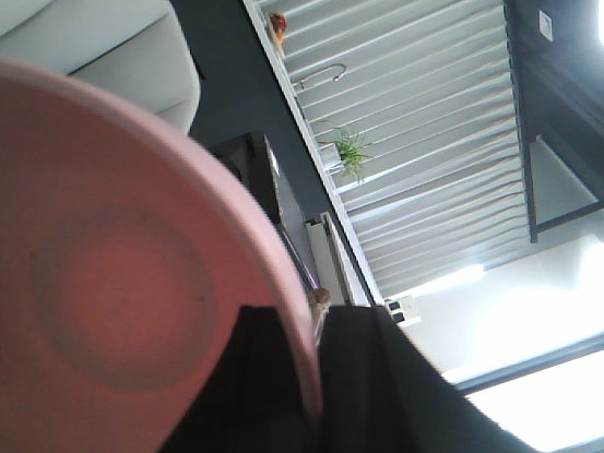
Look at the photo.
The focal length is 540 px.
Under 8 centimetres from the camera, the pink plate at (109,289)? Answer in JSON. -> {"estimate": false}
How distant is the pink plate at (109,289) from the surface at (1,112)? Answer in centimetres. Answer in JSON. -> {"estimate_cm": 6.3}
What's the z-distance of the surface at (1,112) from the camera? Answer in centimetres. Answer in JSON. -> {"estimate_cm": 12.6}
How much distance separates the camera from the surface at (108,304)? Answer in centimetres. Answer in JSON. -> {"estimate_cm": 16.9}
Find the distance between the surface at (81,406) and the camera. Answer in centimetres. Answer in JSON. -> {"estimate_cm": 17.1}
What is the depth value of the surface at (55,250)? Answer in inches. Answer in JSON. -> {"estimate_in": 6.5}
